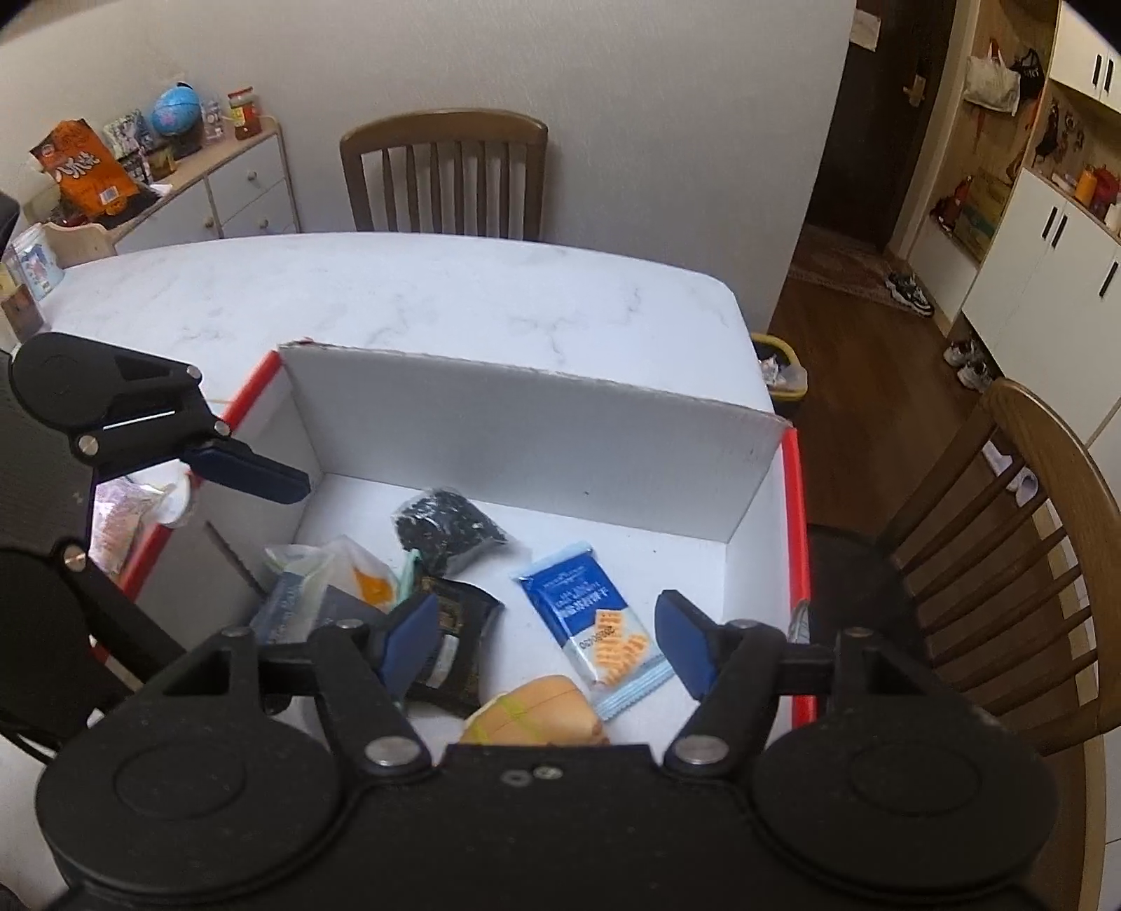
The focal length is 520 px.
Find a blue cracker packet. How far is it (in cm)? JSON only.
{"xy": [621, 666], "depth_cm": 24.9}
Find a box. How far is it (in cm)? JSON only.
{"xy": [648, 476], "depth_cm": 27.9}
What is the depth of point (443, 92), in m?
0.895
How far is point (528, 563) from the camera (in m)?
0.302
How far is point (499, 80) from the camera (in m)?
0.867
